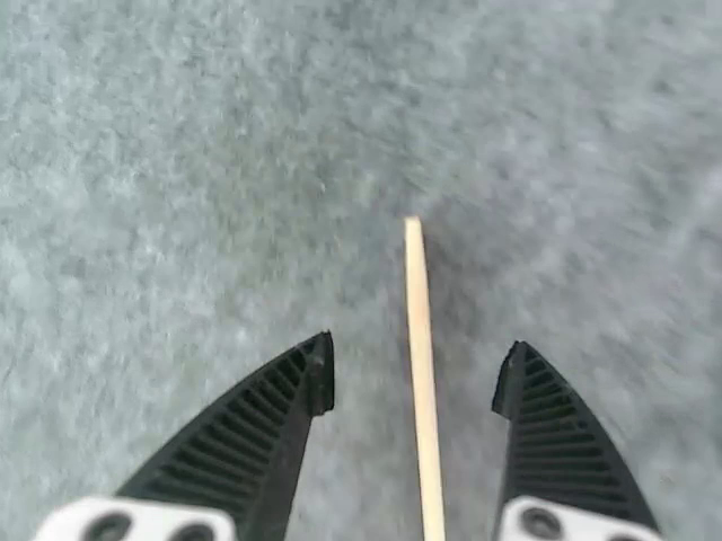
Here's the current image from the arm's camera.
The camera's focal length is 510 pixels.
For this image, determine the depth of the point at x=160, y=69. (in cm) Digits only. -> 16.2
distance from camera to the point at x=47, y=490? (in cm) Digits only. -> 17.4
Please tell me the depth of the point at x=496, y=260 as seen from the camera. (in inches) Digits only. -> 5.5
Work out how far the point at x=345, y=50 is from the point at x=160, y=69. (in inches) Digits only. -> 2.4
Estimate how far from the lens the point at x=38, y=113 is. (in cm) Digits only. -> 17.3
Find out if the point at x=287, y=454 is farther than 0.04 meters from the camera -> Yes.
